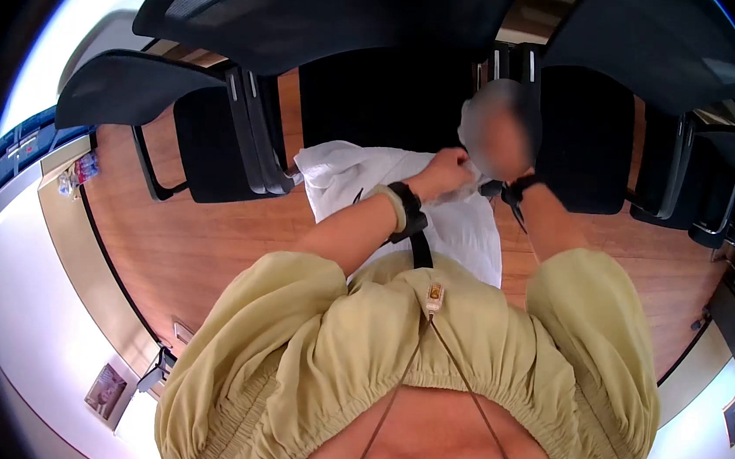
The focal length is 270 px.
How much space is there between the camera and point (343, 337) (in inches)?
7.06

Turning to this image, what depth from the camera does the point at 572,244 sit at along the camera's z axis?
0.279 metres

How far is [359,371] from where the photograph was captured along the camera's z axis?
0.526 ft

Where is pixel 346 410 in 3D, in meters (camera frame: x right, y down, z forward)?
(-0.015, 0.110, 0.137)

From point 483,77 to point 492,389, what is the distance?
0.517m

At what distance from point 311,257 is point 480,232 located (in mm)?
474

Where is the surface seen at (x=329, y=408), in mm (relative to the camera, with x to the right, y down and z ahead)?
(-26, 109, 137)

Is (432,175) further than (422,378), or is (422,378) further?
(432,175)

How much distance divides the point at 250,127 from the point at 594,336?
0.704 m

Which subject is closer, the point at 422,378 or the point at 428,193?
the point at 422,378

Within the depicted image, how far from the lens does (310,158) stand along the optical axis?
74.1 centimetres

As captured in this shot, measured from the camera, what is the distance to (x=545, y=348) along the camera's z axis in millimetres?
159

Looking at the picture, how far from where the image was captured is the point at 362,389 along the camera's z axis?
0.496 feet

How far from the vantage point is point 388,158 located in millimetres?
691

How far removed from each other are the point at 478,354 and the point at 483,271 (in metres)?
0.375

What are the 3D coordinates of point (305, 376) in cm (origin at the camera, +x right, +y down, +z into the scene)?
(-4.3, 9.5, 15.3)

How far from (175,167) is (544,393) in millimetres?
1913

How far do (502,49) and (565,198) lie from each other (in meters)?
0.423

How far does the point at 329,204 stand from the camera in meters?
0.775

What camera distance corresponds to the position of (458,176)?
0.401m
